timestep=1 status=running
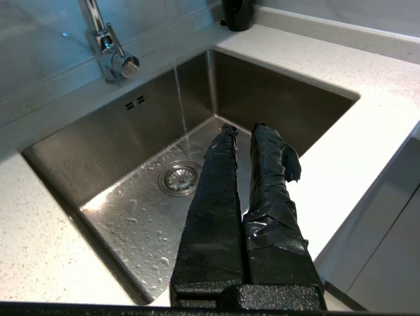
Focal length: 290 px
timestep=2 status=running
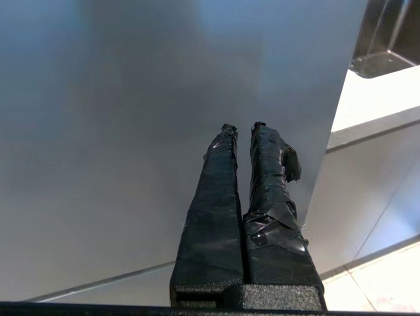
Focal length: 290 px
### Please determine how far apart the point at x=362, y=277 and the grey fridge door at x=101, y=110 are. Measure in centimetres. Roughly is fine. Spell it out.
one hundred twenty-one centimetres

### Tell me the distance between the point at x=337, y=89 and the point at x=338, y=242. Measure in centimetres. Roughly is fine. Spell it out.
seventy-one centimetres

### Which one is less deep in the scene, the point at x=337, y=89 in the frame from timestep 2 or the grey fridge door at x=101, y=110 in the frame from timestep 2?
the grey fridge door at x=101, y=110 in the frame from timestep 2

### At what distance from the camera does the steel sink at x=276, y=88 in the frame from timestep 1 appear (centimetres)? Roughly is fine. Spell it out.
sixty-four centimetres

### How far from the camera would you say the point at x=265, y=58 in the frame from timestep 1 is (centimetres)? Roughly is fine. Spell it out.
sixty-four centimetres

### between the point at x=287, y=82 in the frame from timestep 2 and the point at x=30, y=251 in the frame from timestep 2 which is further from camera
the point at x=30, y=251 in the frame from timestep 2

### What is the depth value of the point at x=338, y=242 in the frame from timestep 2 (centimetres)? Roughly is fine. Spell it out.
eighty-four centimetres

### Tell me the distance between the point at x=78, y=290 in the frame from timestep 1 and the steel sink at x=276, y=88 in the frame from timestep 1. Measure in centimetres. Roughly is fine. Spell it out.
fifty-four centimetres

